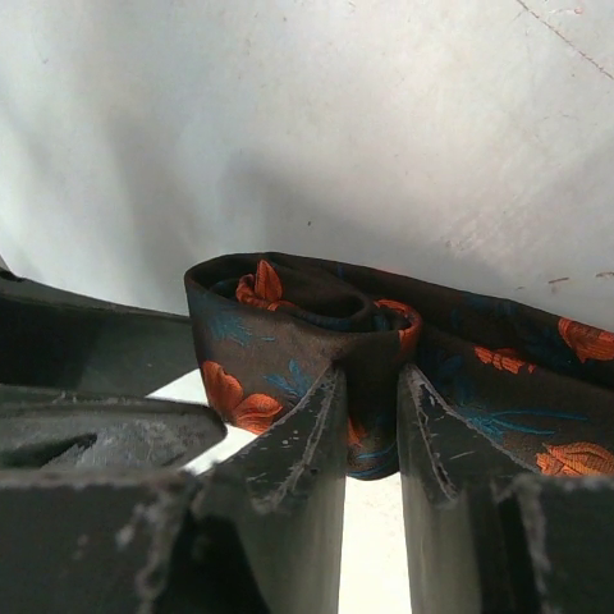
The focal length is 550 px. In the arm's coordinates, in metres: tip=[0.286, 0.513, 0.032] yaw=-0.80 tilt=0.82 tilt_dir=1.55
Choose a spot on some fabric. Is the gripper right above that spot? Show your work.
Fabric: pixel (598, 402)
Going straight down, the gripper lands at: (415, 347)
Gap right in the image ≈ 0.057 m
Gap up in the image ≈ 0.006 m, ignoring height (the point only appears below the landing spot because of the viewpoint)
Image right, in the arm's axes = (cos(yaw), sin(yaw)) = (cos(-0.80), sin(-0.80)) = (0.697, -0.717)
Image up, in the arm's axes = (-sin(yaw), cos(yaw)) = (0.717, 0.697)
Move = gap right · image right + gap up · image up = 0.057 · (0.697, -0.717) + 0.006 · (0.717, 0.697) = (0.044, -0.037) m
New position = tip + move = (0.286, 0.513) + (0.044, -0.037) = (0.330, 0.476) m
Distance to move = √(0.044² + (-0.037)²) = 0.057 m
Lined up (within 0.02 m)? 0.057 ≥ 0.02, so no
